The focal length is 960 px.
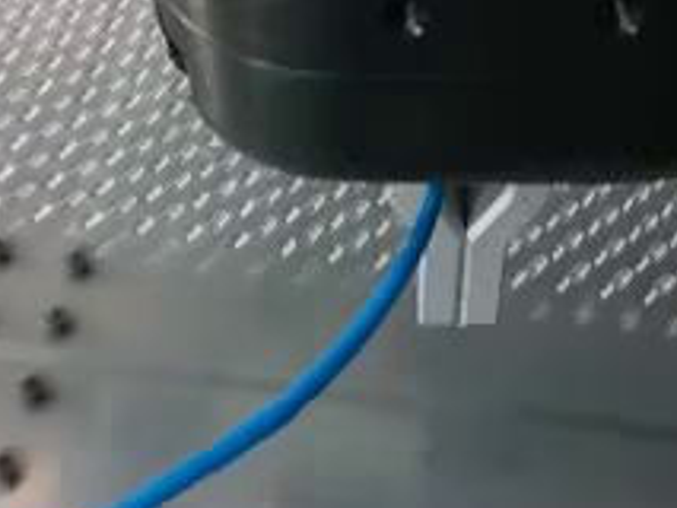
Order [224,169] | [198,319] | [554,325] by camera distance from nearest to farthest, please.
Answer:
[198,319] < [554,325] < [224,169]

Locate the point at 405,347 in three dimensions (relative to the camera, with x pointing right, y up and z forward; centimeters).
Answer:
(2.6, -3.7, 37.6)

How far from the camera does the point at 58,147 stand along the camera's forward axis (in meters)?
0.427

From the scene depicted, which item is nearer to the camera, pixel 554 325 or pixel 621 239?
pixel 554 325

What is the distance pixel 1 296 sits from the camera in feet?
1.199

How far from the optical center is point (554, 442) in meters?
0.354

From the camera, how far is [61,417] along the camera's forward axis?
333 millimetres

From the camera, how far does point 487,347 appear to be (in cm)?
38.2

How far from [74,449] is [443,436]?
0.128m

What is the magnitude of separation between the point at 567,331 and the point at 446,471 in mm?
91

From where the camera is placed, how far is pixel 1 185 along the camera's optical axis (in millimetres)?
407

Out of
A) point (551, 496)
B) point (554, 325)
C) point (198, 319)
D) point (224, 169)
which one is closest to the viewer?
point (551, 496)

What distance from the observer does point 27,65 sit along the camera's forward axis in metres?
0.464

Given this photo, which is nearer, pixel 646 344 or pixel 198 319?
pixel 198 319

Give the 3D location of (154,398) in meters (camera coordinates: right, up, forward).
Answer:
(-0.065, -0.051, 0.343)

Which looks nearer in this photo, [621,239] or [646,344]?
[646,344]

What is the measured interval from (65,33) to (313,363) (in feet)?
0.757

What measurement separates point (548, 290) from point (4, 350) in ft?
0.713

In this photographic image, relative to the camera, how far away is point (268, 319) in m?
0.377

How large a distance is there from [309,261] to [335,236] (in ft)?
0.063

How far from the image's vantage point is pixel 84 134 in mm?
436

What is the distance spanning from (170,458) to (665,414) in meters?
0.189

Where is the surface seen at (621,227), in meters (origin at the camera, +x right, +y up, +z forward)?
(0.133, 0.013, 0.447)
